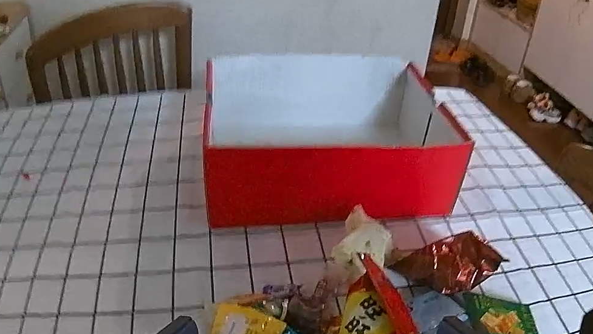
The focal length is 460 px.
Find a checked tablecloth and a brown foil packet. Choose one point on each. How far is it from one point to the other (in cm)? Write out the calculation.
Checked tablecloth: at (19, 235), depth ~ 44.0 cm
Brown foil packet: at (448, 262), depth ~ 40.2 cm
Offset across the image ~ 46.0 cm
Depth offset = 44.0 - 40.2 = 3.8 cm
Total distance = sqrt(offset across the image**2 + depth offset**2) = sqrt(46.0**2 + 3.8**2) = 46.2 cm
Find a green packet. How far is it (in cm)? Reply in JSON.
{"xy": [502, 319], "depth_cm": 38.5}
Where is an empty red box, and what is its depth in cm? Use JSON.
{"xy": [332, 186], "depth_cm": 45.9}
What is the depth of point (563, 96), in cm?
228.5
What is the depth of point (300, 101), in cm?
61.8
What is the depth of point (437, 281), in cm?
40.2
